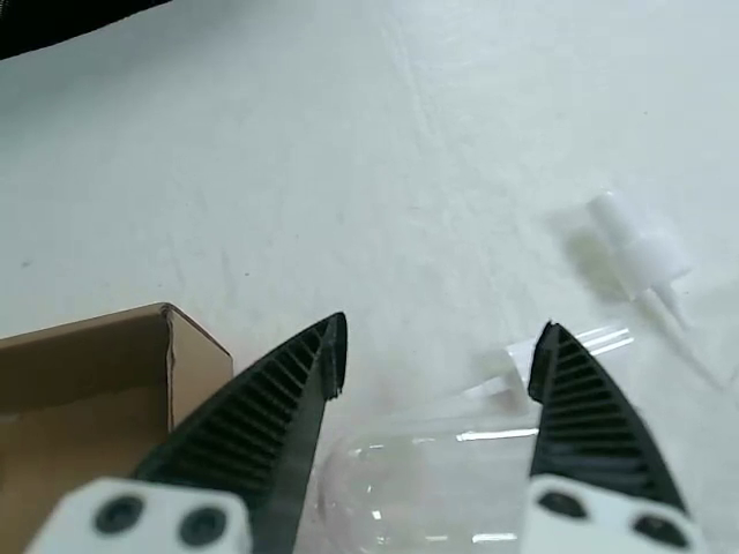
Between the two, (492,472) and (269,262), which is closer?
(492,472)

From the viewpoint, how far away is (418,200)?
0.820 ft

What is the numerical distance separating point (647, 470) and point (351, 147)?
223 millimetres

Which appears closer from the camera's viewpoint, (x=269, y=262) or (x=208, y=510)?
(x=208, y=510)

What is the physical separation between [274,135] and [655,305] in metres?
0.207

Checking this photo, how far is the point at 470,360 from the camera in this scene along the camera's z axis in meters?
0.205

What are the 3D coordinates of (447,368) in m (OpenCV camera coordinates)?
(0.027, 0.036, 0.205)

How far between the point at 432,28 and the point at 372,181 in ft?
0.394

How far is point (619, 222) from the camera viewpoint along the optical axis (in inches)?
8.28

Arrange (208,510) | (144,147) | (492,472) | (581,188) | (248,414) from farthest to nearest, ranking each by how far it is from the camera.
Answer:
(144,147), (581,188), (492,472), (248,414), (208,510)

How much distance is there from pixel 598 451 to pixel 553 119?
0.694ft

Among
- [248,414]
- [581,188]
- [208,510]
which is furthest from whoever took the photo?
[581,188]

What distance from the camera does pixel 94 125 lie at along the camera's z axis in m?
0.319

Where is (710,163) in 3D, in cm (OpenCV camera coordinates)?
(14.9, -5.1, 23.4)

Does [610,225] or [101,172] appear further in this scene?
[101,172]

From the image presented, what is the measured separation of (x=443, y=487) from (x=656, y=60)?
0.240m

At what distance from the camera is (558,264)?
0.221 meters

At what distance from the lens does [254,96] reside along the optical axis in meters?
0.308

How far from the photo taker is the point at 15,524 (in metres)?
0.199

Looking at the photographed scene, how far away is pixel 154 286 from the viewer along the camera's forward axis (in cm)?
24.9

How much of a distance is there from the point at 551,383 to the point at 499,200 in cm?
14.7

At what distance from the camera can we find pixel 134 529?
70 mm

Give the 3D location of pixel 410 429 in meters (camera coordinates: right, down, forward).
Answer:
(0.012, 0.057, 0.195)
